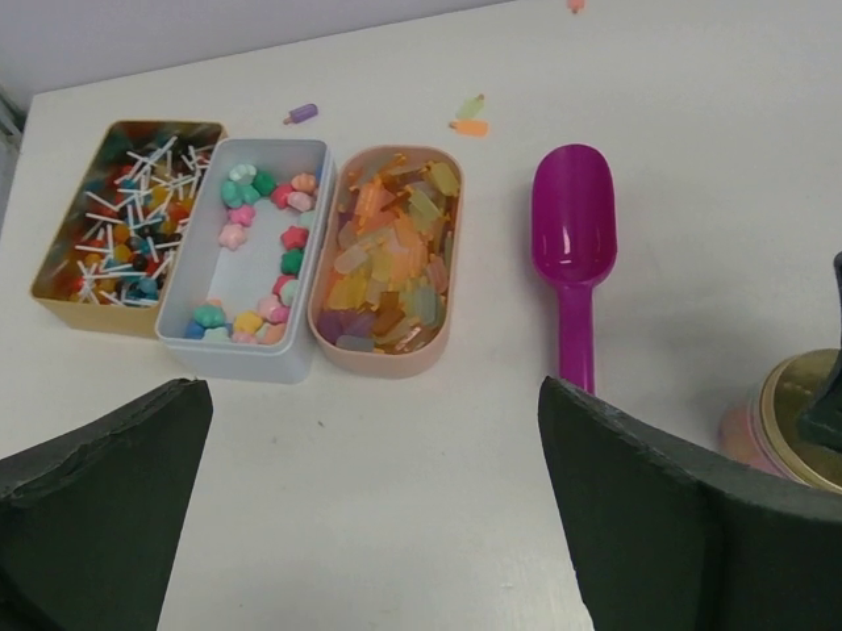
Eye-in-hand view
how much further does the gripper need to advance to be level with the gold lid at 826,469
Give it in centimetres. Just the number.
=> 5.0
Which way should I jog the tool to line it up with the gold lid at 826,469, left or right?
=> right
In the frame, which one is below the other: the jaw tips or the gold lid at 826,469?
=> the gold lid at 826,469
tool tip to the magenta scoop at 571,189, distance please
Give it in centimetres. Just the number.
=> 32.8
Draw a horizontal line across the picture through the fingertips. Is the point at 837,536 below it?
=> yes
